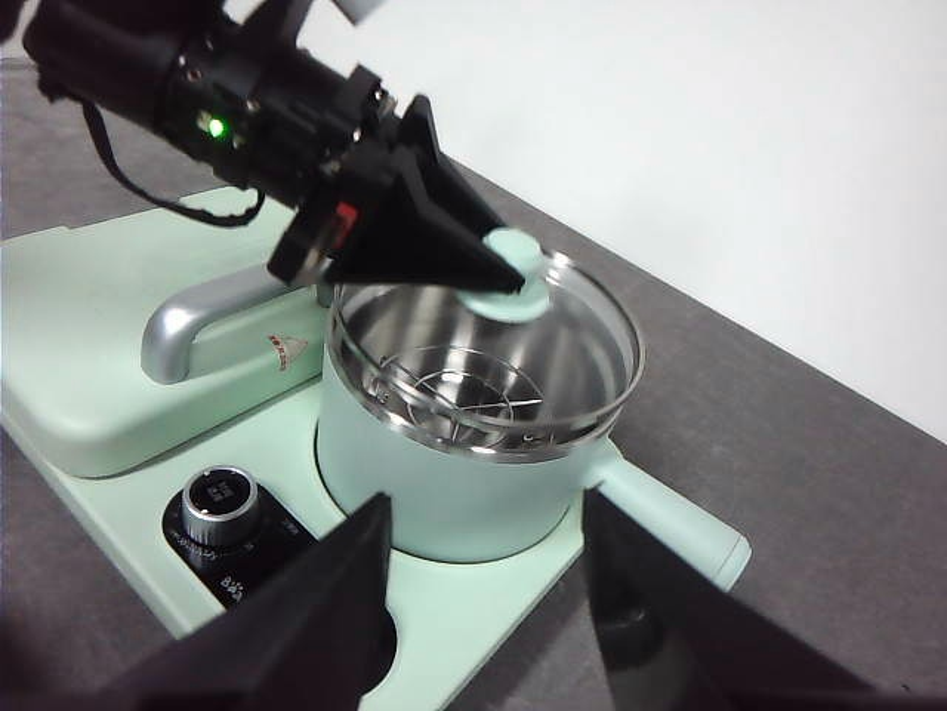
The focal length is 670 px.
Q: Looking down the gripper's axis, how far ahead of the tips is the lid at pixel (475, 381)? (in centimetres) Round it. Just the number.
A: 26
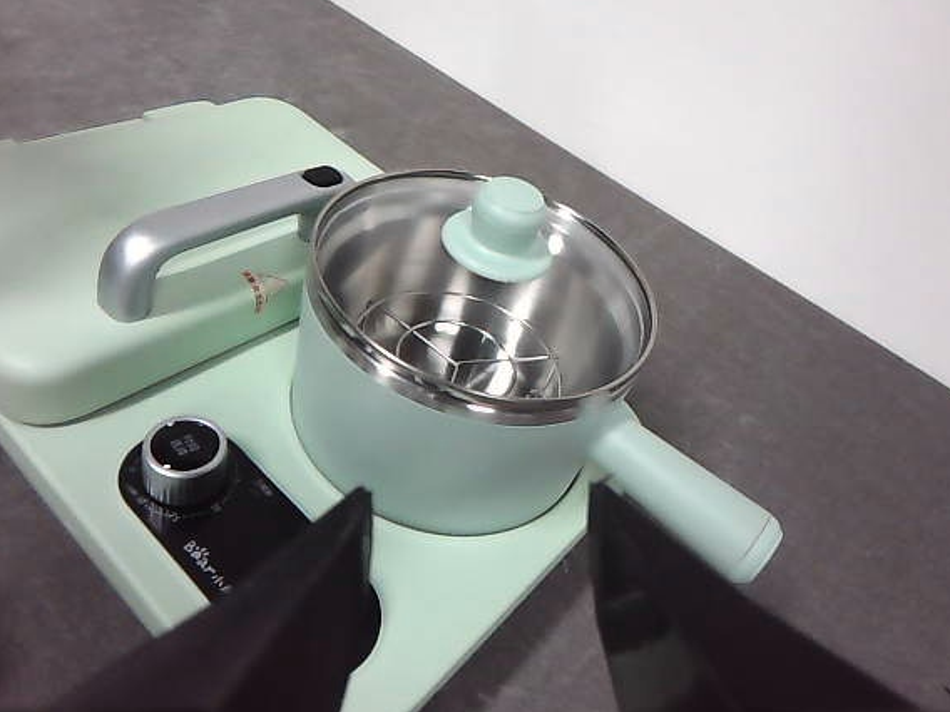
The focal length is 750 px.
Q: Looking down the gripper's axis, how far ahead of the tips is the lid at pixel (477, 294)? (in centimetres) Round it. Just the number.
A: 27
